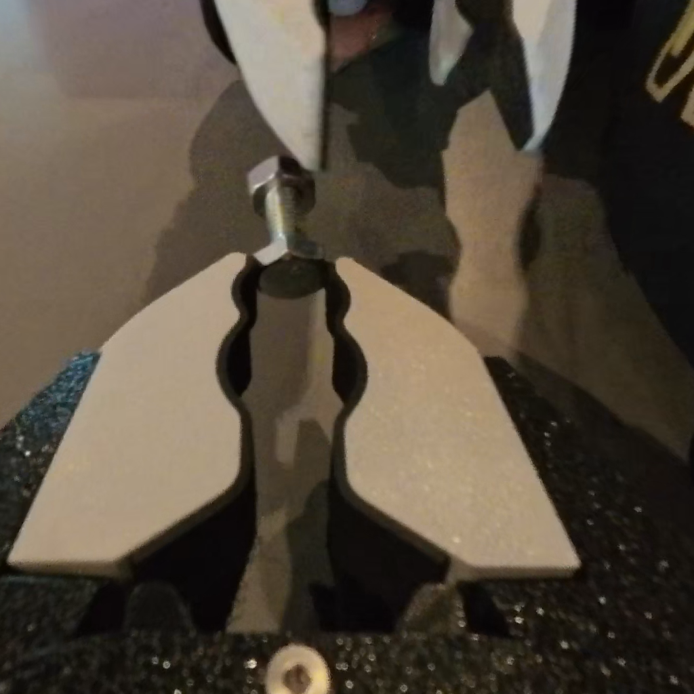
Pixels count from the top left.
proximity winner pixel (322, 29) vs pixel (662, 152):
pixel (322, 29)
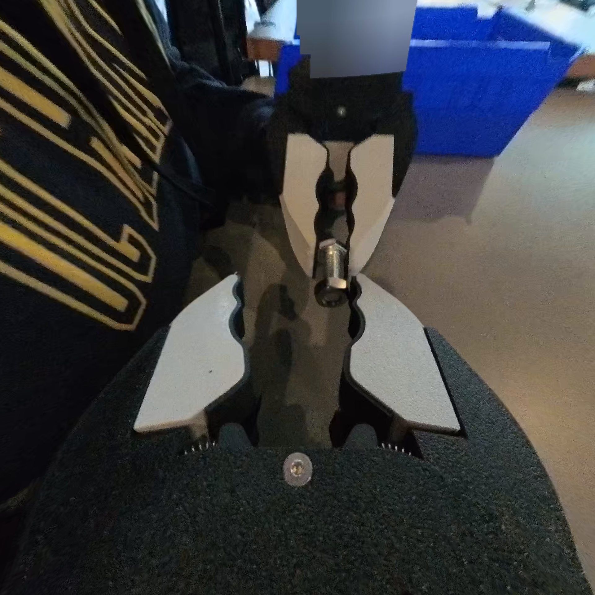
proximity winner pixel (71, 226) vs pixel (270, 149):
pixel (71, 226)
